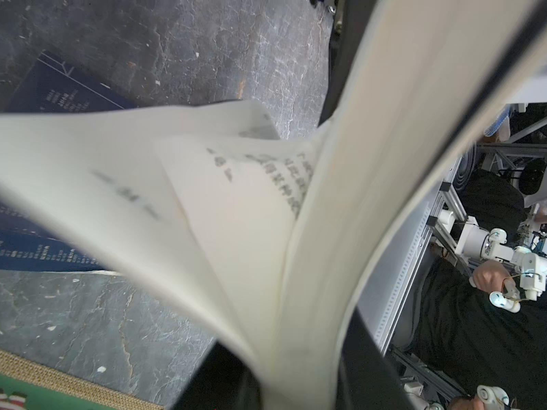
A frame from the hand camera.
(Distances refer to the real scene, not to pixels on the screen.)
The estimated distance from the spot at <63, 374> to the spot at <170, 337> is 8.7 centimeters.
The estimated distance from the spot at <266, 99> to the spot at <83, 279> is 28.6 centimeters.
The estimated distance from the spot at <102, 353> to the spot at <163, 308> is 6.0 centimeters.
